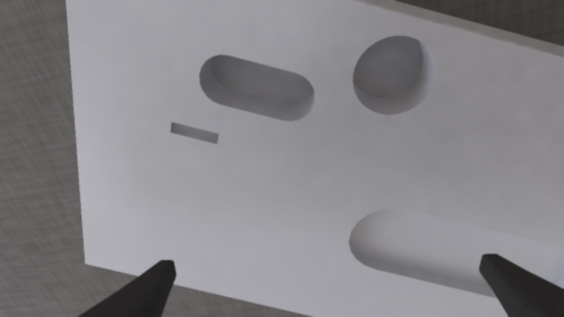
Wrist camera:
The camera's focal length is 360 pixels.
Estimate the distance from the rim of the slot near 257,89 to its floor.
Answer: 0.6 inches
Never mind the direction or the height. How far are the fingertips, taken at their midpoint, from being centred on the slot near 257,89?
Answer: 2.2 inches
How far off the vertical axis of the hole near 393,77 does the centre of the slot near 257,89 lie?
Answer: 1.7 inches
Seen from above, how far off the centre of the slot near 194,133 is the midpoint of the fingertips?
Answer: 2.3 inches
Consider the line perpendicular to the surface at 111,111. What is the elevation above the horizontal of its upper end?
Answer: 90°
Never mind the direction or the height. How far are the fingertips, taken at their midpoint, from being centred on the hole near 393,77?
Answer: 2.2 inches
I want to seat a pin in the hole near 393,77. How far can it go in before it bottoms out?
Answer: 0.7 inches
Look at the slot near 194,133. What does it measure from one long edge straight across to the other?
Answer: 0.2 inches
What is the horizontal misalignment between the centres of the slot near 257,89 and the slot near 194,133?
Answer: 1.1 inches
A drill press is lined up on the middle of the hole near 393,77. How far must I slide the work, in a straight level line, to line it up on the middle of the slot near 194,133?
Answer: 2.8 inches
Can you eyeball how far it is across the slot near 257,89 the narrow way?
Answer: 0.7 inches
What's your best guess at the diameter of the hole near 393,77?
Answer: 1.0 inches
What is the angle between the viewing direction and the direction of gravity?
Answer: 31°
